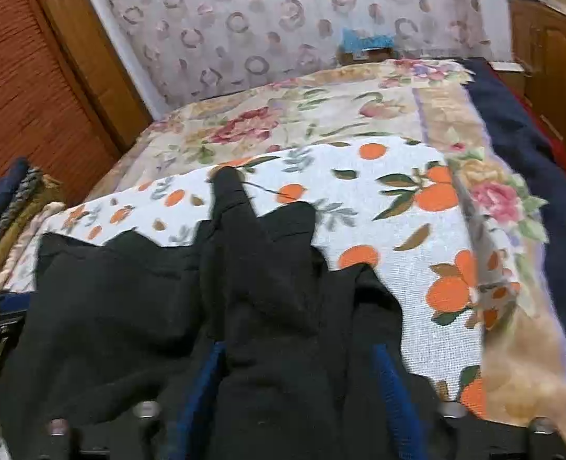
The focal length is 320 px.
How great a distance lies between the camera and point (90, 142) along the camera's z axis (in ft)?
3.77

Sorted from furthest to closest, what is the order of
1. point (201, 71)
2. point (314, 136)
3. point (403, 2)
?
point (201, 71) → point (403, 2) → point (314, 136)

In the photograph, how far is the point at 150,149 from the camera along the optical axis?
119.8 centimetres

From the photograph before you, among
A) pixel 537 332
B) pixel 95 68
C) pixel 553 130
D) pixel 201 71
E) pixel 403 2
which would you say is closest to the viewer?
pixel 537 332

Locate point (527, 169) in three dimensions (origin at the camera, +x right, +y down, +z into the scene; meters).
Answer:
(0.517, -0.148, 0.543)

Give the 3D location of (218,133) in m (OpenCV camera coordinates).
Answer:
(-0.228, -0.345, 1.108)

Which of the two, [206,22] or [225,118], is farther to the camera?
[206,22]

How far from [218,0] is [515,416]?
2.15 meters

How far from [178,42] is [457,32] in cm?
167.1

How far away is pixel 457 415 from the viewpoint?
6.4 cm

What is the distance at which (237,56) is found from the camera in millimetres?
1819

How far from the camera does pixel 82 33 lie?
1.40 metres

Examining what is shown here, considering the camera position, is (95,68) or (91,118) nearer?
(91,118)

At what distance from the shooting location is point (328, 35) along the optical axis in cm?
163.4

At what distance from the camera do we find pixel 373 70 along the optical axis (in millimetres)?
1097

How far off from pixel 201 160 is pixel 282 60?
118.0 centimetres

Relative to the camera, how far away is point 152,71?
1.94 m

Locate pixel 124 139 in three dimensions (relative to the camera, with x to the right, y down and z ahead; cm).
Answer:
(-73.6, -43.7, 134.9)

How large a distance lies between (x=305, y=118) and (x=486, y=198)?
24.17 inches

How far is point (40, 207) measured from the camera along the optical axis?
402 mm

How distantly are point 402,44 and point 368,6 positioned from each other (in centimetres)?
29.7

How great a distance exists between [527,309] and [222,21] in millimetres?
2020
